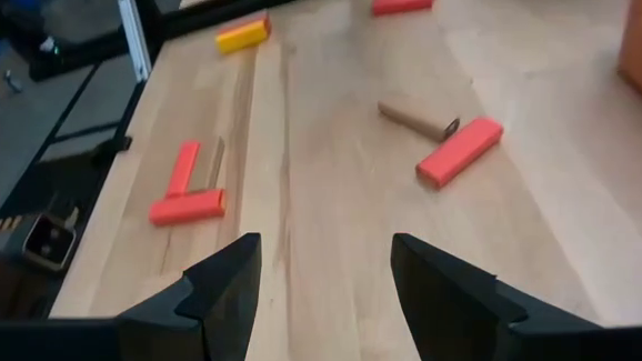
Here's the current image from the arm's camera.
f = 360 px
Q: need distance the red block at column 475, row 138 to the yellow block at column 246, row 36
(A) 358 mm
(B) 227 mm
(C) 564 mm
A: (A)
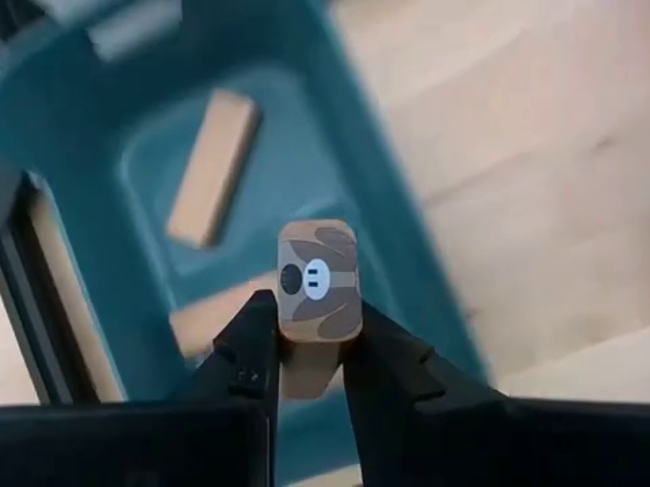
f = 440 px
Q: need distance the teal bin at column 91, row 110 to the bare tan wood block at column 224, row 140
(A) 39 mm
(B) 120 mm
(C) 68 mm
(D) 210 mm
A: (C)
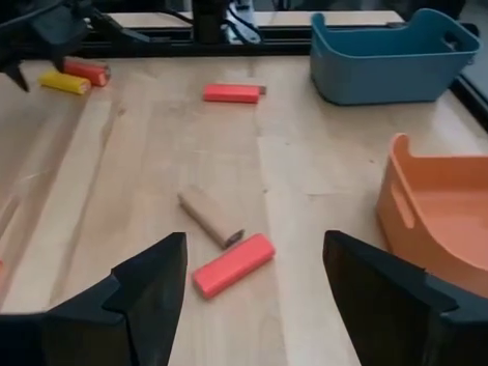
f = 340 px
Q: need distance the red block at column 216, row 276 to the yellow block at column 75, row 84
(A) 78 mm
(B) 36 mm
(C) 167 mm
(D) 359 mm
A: (D)
